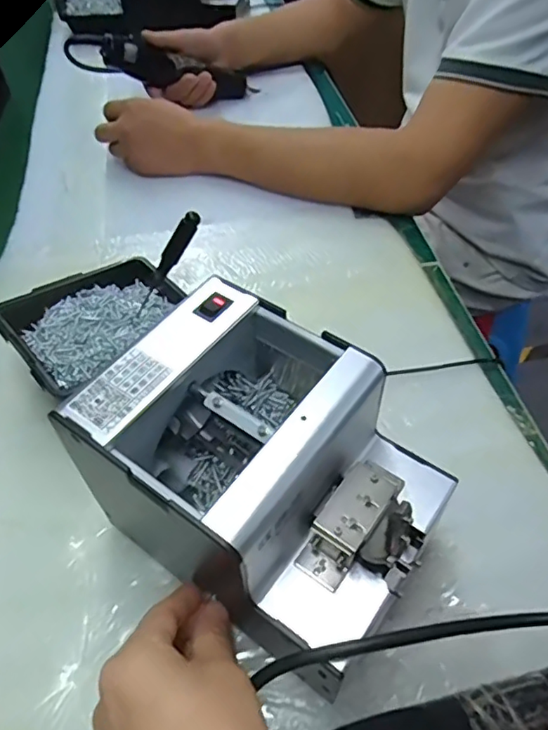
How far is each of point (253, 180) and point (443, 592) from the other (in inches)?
18.85

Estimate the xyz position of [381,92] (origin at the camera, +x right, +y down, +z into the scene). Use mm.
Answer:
(191, -482, 989)

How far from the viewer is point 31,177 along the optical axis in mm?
698

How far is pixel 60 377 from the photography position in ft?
1.352

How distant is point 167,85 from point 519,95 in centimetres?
45.0

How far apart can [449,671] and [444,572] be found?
0.059 meters

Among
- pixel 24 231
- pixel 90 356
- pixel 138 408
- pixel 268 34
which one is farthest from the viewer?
pixel 268 34

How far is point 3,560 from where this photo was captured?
14.76 inches

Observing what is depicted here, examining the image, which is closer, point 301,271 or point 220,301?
point 220,301

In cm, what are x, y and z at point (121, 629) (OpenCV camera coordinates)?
(-9.4, 16.3, 34.6)

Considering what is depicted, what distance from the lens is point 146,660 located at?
0.244 metres

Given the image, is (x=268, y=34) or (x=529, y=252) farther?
(x=268, y=34)

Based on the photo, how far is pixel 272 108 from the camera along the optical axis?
0.804 m

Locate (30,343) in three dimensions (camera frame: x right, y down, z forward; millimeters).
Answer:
(-189, -17, 436)

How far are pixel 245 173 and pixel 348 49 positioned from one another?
48.2 centimetres

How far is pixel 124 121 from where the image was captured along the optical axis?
64.6 centimetres

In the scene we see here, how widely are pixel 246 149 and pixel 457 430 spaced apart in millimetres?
383

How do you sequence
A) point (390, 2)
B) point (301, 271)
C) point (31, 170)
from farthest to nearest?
point (390, 2), point (31, 170), point (301, 271)

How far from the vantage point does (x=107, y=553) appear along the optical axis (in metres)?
0.377

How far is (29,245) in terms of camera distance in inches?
23.48

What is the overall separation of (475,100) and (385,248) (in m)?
0.165

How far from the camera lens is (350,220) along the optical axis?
23.93 inches

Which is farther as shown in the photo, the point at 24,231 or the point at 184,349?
the point at 24,231
